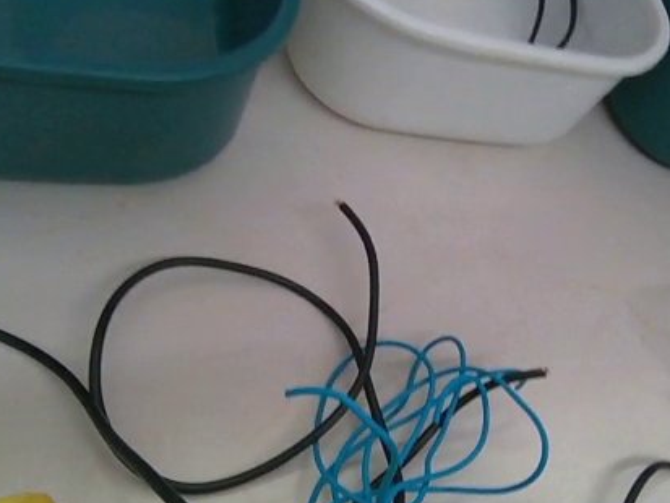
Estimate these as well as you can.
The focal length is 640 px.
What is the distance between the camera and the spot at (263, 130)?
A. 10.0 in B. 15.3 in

A

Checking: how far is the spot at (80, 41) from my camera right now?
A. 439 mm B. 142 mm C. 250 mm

C

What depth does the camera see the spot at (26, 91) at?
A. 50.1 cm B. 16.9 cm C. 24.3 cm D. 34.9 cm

B

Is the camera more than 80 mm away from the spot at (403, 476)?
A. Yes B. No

A

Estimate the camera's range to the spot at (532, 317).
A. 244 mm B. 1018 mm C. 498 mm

A

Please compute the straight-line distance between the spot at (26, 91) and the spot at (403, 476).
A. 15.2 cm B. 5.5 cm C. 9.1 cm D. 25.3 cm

A

